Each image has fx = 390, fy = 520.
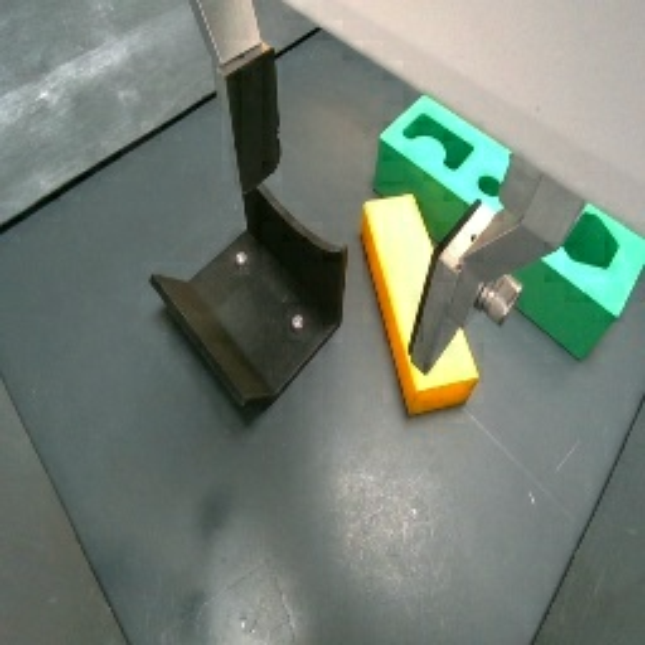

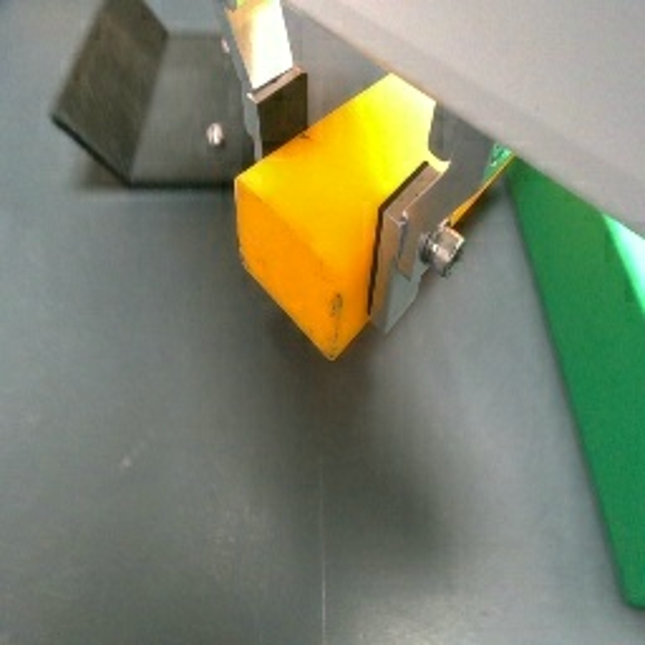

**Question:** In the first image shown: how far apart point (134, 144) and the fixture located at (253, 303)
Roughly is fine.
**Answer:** ~23 cm

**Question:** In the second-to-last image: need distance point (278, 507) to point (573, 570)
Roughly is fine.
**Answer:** ~20 cm

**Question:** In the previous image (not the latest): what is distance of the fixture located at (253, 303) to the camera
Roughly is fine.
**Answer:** ~34 cm

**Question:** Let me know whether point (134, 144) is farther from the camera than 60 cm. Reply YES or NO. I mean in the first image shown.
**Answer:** NO

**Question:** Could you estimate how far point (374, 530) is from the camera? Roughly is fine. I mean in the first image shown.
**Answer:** ~27 cm

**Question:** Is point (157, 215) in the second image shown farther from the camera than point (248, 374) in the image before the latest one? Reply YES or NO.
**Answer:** NO

